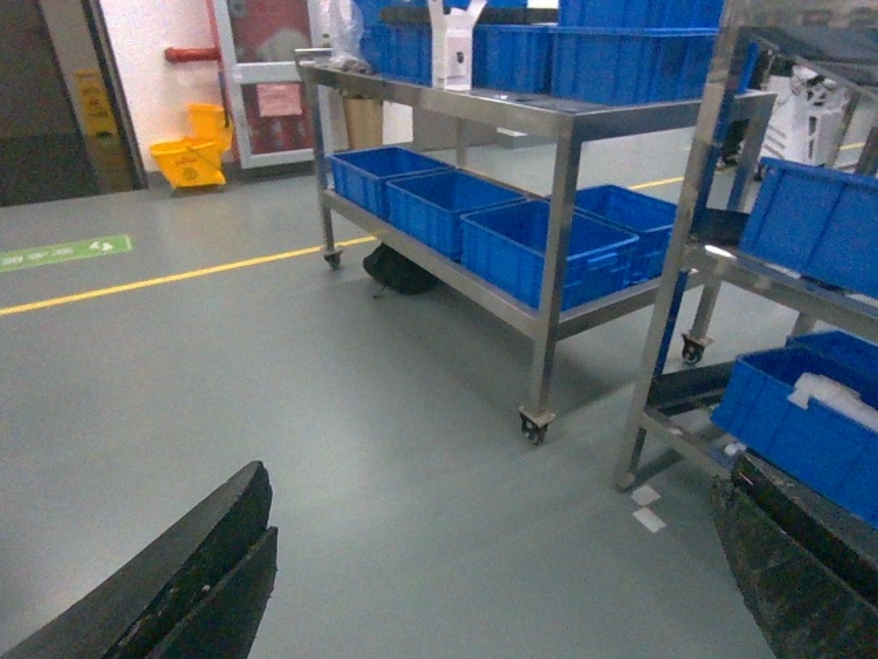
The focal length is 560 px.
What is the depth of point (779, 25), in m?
0.84
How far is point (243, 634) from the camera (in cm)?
8.9
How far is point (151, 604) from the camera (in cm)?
6.9
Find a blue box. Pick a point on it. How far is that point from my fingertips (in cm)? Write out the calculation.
Where the fingertips would meet: at (499, 468), depth ≈ 10.0 cm
Blue box: at (812, 225), depth ≈ 93.5 cm
Ahead = object depth - fingertip depth = 93.5 - 10.0 = 83.5 cm
Right of the fingertips ≈ 60.4 cm
Down from the fingertips ≈ -22.3 cm
Total distance = sqrt(ahead^2 + right^2 + down^2) = sqrt(83.5^2 + 60.4^2 + (-22.3)^2) = 105.4 cm
